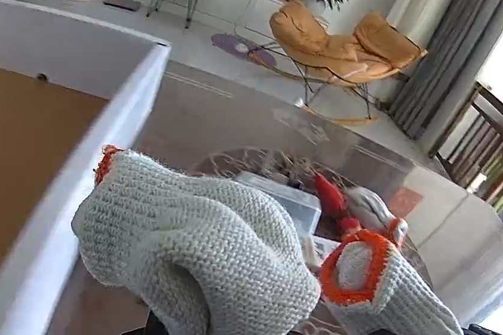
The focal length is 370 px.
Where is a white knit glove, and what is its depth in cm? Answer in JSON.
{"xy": [211, 253], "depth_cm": 8.4}
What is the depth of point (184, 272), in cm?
8.9
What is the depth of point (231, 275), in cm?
8.4
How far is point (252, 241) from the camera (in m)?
0.088
